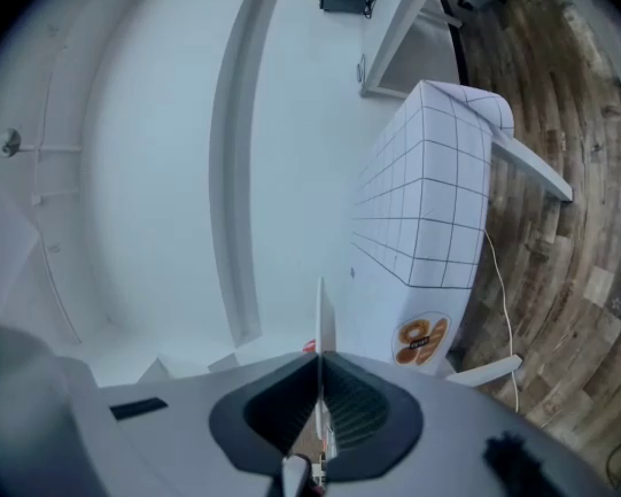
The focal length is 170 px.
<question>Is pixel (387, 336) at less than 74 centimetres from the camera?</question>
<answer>Yes</answer>
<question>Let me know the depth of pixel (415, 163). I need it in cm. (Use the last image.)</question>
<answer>27</answer>
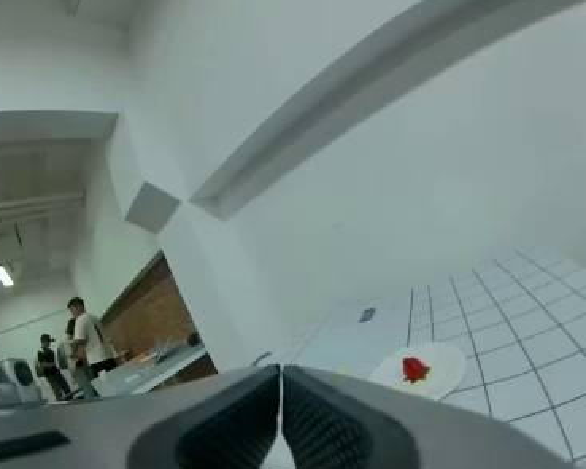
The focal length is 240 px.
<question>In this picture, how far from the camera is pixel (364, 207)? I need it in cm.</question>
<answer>79</answer>
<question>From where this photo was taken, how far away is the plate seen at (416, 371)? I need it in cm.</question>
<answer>30</answer>
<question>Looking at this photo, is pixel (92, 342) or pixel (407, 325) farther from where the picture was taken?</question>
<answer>pixel (92, 342)</answer>
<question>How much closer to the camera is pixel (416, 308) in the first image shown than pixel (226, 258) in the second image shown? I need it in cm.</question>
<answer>77</answer>
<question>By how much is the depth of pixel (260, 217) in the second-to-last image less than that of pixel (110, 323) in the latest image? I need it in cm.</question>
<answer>199</answer>
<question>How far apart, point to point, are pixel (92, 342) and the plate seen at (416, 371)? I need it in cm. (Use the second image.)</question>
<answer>403</answer>
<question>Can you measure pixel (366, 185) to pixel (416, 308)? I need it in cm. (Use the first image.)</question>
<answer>51</answer>
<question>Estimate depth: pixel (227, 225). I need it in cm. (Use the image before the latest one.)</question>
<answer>65</answer>
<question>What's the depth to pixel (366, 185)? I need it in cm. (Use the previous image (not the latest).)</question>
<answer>64</answer>
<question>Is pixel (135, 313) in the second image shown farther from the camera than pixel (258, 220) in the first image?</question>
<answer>Yes</answer>
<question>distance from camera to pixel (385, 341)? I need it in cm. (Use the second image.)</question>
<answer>46</answer>
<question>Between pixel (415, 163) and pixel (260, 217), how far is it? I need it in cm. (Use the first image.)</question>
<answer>54</answer>
